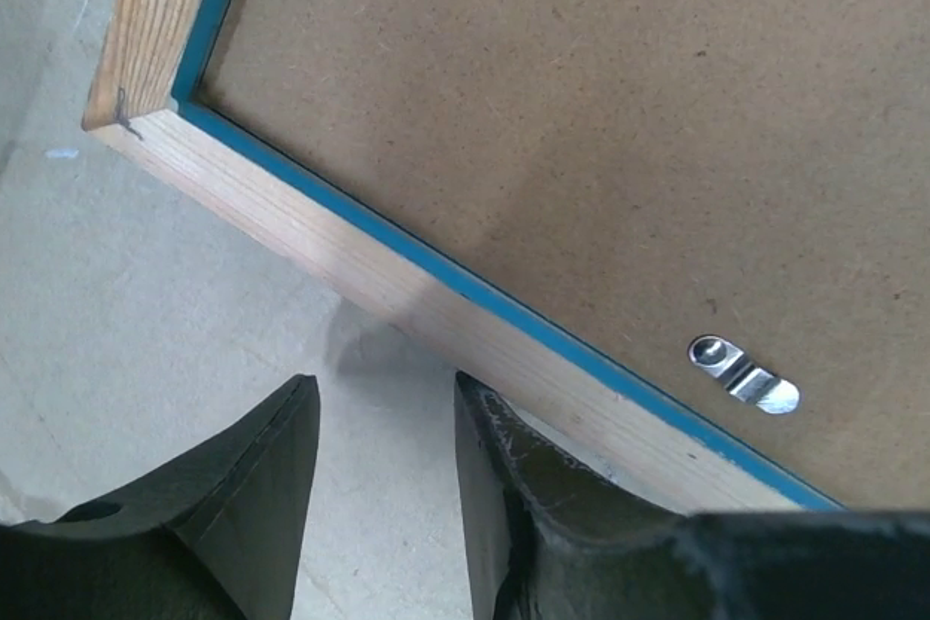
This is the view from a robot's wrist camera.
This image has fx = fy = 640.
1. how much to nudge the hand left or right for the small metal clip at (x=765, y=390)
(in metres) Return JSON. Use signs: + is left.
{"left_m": -0.08}
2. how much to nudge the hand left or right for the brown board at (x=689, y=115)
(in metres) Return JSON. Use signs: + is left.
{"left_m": -0.06}
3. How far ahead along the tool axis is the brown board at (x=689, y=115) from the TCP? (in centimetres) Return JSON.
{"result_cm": 2}
